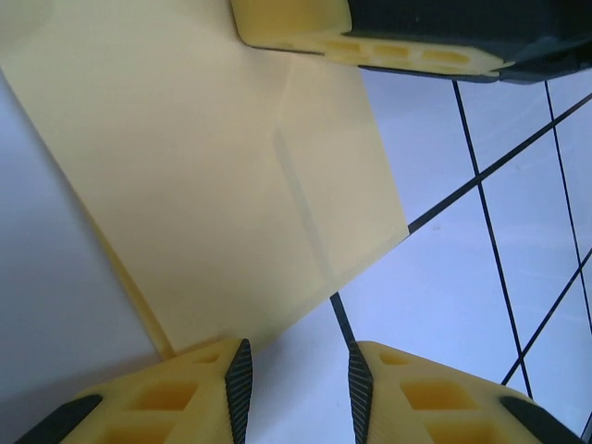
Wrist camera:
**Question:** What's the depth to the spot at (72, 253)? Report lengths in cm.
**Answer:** 7.5 cm.

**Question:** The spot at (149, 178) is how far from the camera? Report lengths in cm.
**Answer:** 8.4 cm.

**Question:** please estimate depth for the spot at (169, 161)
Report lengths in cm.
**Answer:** 8.7 cm.

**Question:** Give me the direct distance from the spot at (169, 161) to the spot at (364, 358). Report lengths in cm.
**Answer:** 6.4 cm.

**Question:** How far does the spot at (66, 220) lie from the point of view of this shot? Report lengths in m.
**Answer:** 0.074 m.

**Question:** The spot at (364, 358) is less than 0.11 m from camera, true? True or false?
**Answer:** True.

